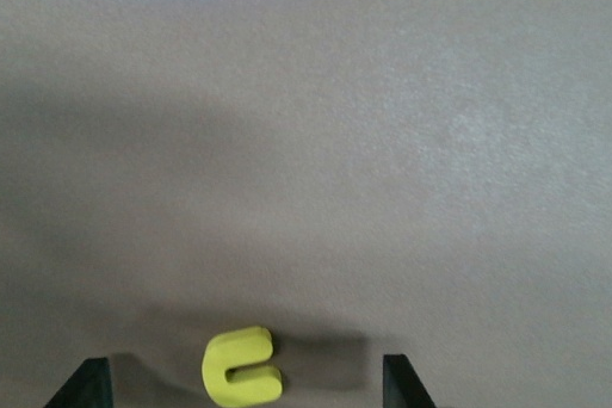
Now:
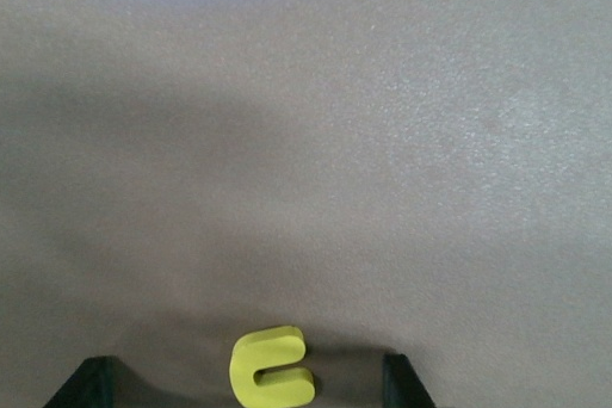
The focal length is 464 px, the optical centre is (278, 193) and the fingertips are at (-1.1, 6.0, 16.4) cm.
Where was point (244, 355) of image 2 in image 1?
[216, 355]
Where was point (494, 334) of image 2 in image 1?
[448, 332]
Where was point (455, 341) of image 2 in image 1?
[412, 339]
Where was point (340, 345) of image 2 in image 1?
[307, 342]
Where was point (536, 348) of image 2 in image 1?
[485, 346]
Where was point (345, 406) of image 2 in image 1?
[312, 401]
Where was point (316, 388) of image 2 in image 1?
[283, 385]
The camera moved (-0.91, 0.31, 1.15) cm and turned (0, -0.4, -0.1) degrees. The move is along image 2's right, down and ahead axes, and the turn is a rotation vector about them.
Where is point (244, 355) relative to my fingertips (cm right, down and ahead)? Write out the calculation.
Match in image 1: (216, 355)
Lens distortion: small
Corrected for the turn = (216, 355) rotated by (0, 0.4, 0.1) degrees = (219, 355)
Parallax in x = 219 - 244 = -25 px
Pixels from centre = 219 - 278 = -59 px
Depth = (focal length * move right - pixels from centre * move ahead) / parallax = (464 * (-0.91) - (-59) * 1.15) / (-25) = (-422.24 - (-67.85)) / (-25) = -354.39 / (-25) = 14.2 cm
Right of the camera = (x - centre x) * depth / focal length = (244 - 278) * 14.2 / 464 = -1.0 cm
Down from the camera = (y - centre y) * depth / focal length = (355 - 193) * 14.2 / 464 = 5.0 cm
From the fingertips = (right, down, depth) - fingertips = (-1.0, 5.0, 14.2) - (-1.1, 6.0, 16.4) = (0.1, -1.0, -2.2) cm
Would closing now pinch that exact spot? maybe
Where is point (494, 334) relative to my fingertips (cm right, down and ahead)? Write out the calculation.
Match in image 1: (448, 332)
Lens distortion: small
Corrected for the turn = (448, 332) rotated by (0, 0.4, 0.1) degrees = (451, 333)
Parallax in x = 451 - 494 = -43 px
Pixels from centre = 451 - 278 = 173 px
Depth = (focal length * move right - pixels from centre * move ahead) / parallax = (464 * (-0.91) - 173 * 1.15) / (-43) = (-422.24 - 198.95) / (-43) = -621.19 / (-43) = 14.4 cm
Right of the camera = (x - centre x) * depth / focal length = (494 - 278) * 14.4 / 464 = 6.7 cm
Down from the camera = (y - centre y) * depth / focal length = (334 - 193) * 14.4 / 464 = 4.4 cm
From the fingertips = (right, down, depth) - fingertips = (6.7, 4.4, 14.4) - (-1.1, 6.0, 16.4) = (7.8, -1.6, -2.0) cm
Would closing now pinch that exact spot? no
